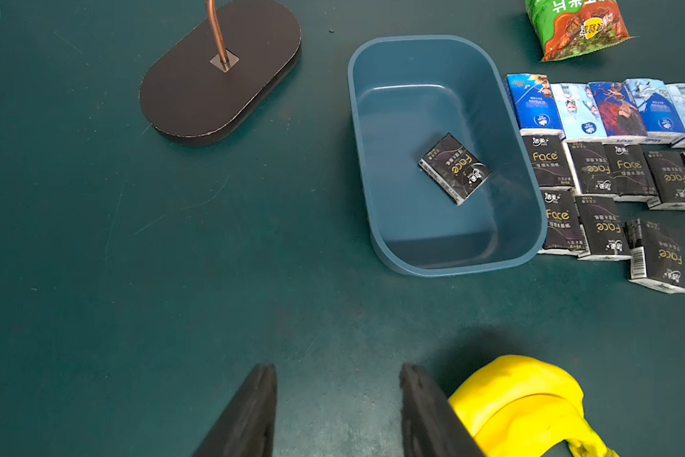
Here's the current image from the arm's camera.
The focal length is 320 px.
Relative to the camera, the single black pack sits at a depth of 32.7cm.
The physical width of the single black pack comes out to 5.4cm.
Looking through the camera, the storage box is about 34.9cm away.
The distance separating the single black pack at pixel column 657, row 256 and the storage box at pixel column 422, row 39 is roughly 32.0cm.
